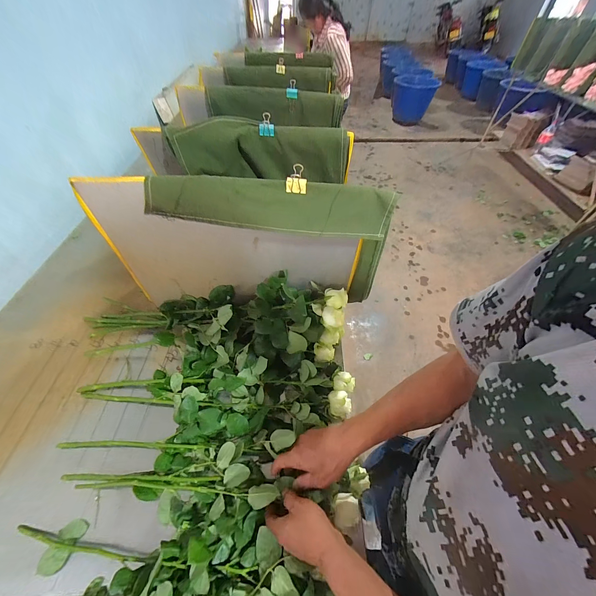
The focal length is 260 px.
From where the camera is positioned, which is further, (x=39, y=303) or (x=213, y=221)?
(x=39, y=303)

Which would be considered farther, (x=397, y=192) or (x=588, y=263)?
(x=397, y=192)

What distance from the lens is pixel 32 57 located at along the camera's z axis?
3.713 feet

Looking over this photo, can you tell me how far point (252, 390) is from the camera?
601mm

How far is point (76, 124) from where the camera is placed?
4.235 feet

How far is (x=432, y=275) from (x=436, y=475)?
1727 mm

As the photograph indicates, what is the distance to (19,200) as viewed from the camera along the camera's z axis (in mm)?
953

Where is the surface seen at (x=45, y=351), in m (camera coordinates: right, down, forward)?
(-0.641, 0.135, 0.657)

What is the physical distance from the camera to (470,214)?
7.150 ft

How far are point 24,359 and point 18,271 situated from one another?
0.419 metres

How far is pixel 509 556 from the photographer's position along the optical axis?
0.201 meters

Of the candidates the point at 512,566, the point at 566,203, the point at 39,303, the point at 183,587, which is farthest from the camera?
the point at 566,203

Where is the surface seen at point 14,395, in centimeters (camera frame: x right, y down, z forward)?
(-64.6, 22.2, 58.9)

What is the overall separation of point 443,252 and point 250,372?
73.75 inches

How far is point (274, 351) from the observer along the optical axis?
23.26 inches

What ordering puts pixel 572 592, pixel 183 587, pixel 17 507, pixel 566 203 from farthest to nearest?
pixel 566 203 → pixel 17 507 → pixel 183 587 → pixel 572 592

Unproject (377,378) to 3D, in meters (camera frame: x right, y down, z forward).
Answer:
(0.415, 0.420, 1.343)

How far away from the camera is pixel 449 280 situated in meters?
1.742

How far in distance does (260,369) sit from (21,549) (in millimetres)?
479

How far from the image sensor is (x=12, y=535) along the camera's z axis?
0.439 meters

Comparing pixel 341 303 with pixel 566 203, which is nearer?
pixel 341 303

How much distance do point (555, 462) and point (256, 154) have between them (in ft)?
2.224

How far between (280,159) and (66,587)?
88.0 centimetres
